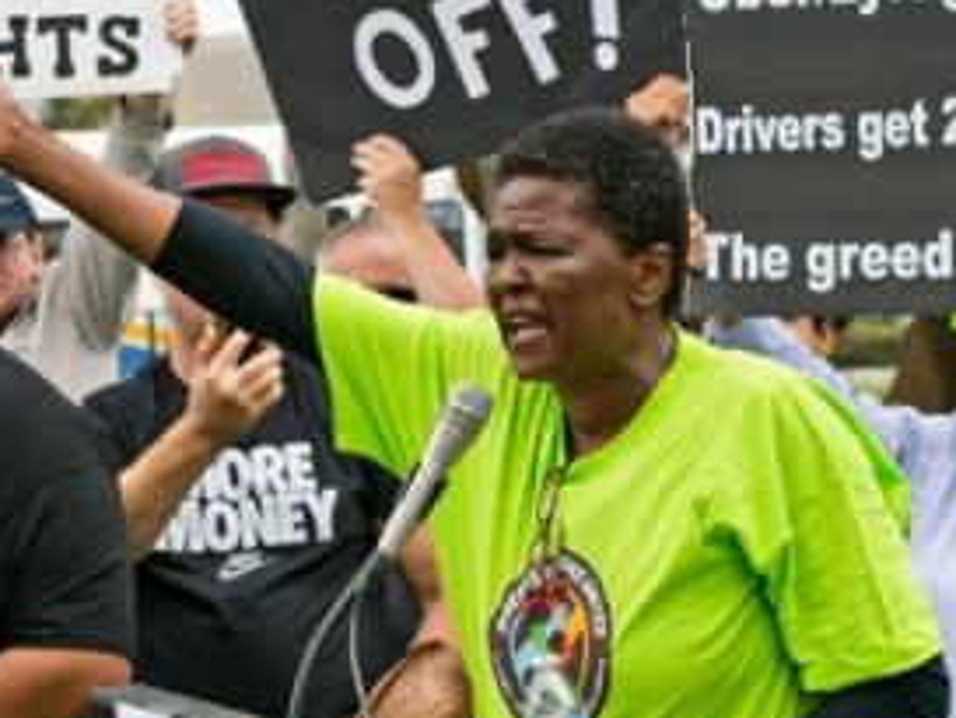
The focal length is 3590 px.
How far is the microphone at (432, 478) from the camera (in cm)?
383.6
